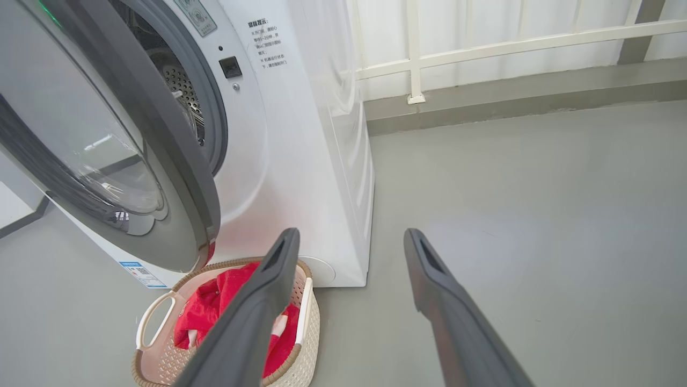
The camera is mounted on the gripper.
please estimate depth for pixel [284, 26]
Answer in a sentence.
Pixel [284, 26] has a depth from the camera of 10.9 inches.
Is pixel [237, 118] more distant from the camera than 20 inches? Yes or no?
No
Is pixel [515, 33] further back in the scene than pixel [300, 293]? Yes or no?
Yes
What's the camera's distance to pixel [394, 214]? Answer in a sentence.
The depth of pixel [394, 214] is 30.7 inches.
How far is pixel [170, 350] from where the picture was taken? Answer in a sentence.
The z-distance from the camera to pixel [170, 350] is 19.0 inches.
what depth is pixel [241, 242] at
Answer in a sentence.
The picture puts pixel [241, 242] at a depth of 20.5 inches.
